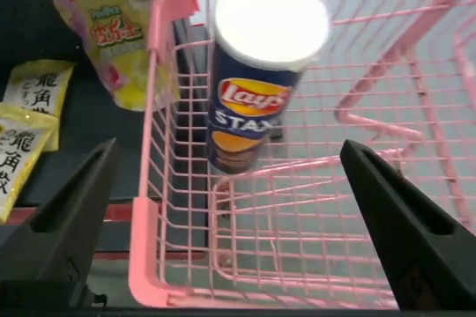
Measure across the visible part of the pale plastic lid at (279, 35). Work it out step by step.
Physical size ≈ 6.4 cm
Endpoints: (215, 35), (327, 35)
Apparent size = 327 - 215 = 112 px
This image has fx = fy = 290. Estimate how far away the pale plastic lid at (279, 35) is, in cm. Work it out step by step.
Depth = focal length × physical size / apparent size = 290 × 6.4 / 112 = 16.6 cm
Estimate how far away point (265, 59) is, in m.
0.158
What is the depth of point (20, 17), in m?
0.488
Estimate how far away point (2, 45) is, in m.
0.542
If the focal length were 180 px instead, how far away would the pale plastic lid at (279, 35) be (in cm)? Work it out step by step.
Depth = focal length × physical size / apparent size = 180 × 6.4 / 112 = 10.3 cm
